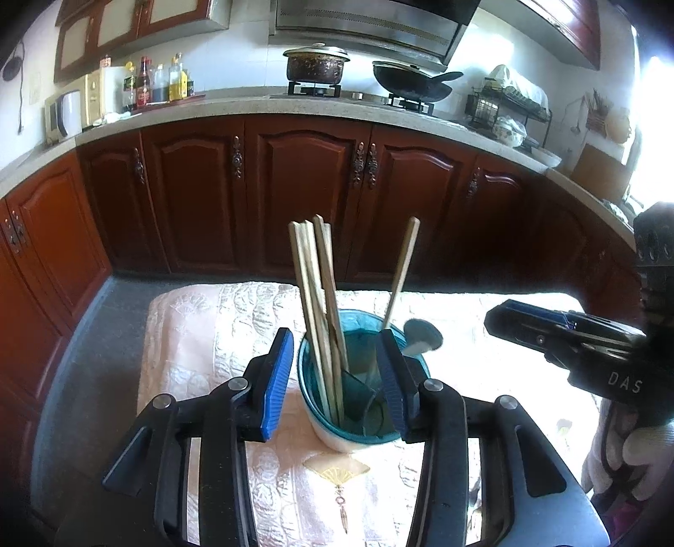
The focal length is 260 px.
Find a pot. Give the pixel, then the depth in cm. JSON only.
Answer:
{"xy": [316, 63], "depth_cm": 68.2}

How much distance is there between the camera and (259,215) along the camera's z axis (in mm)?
893

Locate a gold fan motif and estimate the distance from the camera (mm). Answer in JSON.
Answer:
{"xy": [341, 471], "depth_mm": 230}

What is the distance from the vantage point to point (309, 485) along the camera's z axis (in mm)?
212

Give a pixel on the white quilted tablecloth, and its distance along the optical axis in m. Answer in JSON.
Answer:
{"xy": [202, 328], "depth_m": 0.308}

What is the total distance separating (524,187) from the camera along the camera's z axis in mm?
837

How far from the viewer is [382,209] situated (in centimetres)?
90.9

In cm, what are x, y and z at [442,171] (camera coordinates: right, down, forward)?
(38.7, -36.9, 81.1)

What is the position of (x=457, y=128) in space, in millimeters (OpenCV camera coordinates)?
(414, -493, 693)

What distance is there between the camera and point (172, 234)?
35.58 inches

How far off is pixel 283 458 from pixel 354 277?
36.36 inches

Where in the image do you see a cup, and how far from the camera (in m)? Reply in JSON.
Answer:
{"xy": [337, 438], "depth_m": 0.177}

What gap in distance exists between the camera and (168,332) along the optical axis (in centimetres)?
30.0

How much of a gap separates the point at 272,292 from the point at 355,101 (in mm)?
736

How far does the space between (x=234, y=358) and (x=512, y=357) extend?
17.50 inches

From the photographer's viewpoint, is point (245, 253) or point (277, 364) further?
point (245, 253)

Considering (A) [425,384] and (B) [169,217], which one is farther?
(B) [169,217]

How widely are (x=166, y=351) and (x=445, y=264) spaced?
1096mm

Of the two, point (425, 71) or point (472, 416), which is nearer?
point (472, 416)

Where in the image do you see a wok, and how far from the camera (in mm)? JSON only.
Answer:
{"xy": [413, 82], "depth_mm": 727}

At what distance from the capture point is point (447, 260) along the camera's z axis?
3.541 ft

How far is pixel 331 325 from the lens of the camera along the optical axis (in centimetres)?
21.7
